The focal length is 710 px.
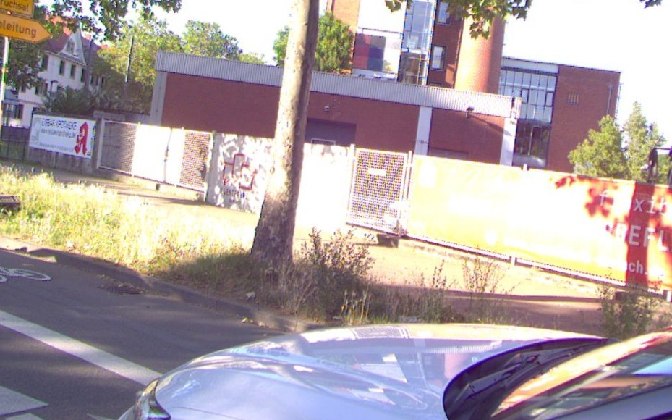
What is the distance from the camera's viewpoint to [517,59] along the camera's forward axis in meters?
61.9

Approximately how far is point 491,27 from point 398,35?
45.2 m

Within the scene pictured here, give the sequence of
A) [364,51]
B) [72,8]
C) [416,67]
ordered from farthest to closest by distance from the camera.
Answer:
[416,67] > [364,51] > [72,8]

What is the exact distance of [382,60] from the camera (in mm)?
53787

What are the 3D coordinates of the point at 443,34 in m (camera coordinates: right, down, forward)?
(9.51, -14.91, 62.21)

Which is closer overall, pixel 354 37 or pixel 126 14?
pixel 126 14

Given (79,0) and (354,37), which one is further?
(354,37)

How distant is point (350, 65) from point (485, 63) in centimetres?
1051

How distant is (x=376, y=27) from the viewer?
53.7 meters

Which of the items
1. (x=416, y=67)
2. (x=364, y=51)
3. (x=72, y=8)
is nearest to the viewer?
(x=72, y=8)

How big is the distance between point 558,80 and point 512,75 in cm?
519

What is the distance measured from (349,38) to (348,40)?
0.23 metres

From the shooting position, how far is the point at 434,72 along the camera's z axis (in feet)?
205

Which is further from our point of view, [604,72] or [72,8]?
[604,72]

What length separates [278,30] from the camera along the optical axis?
54.1 m

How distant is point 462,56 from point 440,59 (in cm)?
758

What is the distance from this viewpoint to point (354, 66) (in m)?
53.9

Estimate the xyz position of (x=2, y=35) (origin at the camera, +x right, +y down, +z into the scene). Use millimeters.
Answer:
(-5062, -2549, 10691)

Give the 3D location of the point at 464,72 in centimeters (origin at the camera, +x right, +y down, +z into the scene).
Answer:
(993, -1016, 5440)

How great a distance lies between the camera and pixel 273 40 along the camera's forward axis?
182ft

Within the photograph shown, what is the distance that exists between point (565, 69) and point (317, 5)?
2297 inches

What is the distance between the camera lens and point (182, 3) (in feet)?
59.6

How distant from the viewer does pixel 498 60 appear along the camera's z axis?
5460 cm
